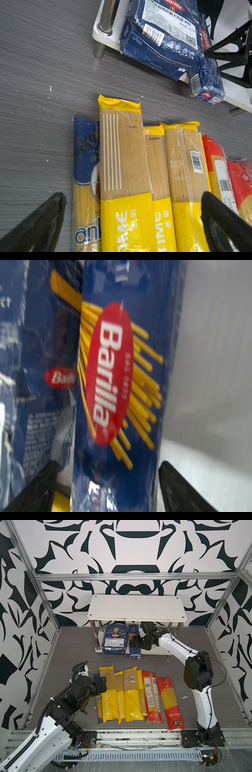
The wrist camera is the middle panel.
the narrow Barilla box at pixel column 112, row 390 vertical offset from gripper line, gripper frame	up: 45 millimeters
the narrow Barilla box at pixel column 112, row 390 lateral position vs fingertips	right: 3 millimeters
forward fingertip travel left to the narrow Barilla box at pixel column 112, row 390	17 millimeters
